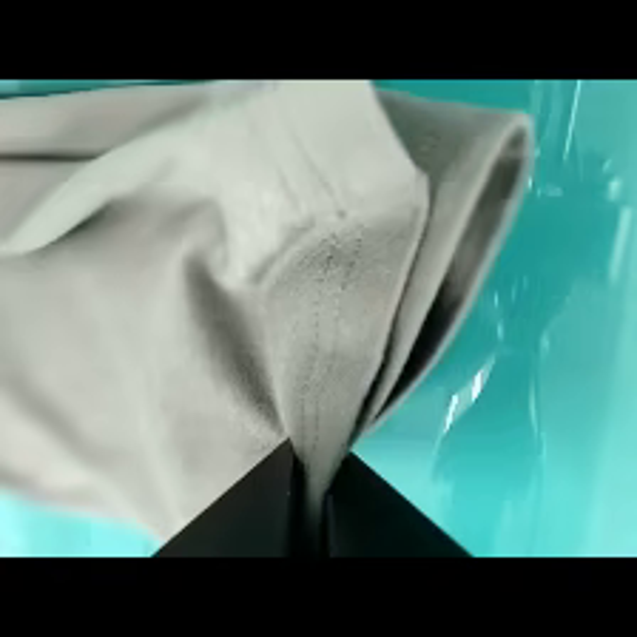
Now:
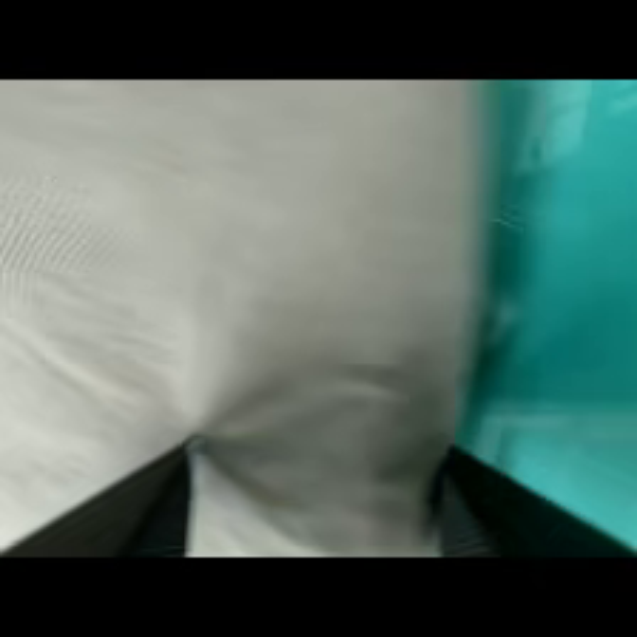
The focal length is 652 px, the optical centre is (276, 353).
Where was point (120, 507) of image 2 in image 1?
on the gripper
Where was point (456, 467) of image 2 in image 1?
on the gripper
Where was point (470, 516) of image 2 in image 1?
on the gripper
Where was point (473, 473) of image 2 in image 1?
on the gripper
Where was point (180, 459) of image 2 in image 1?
on the gripper
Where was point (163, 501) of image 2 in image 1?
on the gripper
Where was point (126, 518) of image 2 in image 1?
on the gripper
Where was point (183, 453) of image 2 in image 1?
on the gripper
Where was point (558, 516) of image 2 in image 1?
on the gripper
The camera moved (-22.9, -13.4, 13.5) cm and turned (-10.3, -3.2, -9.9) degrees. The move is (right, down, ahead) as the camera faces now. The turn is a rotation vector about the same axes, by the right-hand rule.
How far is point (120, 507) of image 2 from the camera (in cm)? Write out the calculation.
Same point in image 1: it moves with the camera, so can't triangulate
Estimated depth ≈ 12.5 cm
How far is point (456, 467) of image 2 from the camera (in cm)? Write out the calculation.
Same point in image 1: it moves with the camera, so can't triangulate
Estimated depth ≈ 14.1 cm
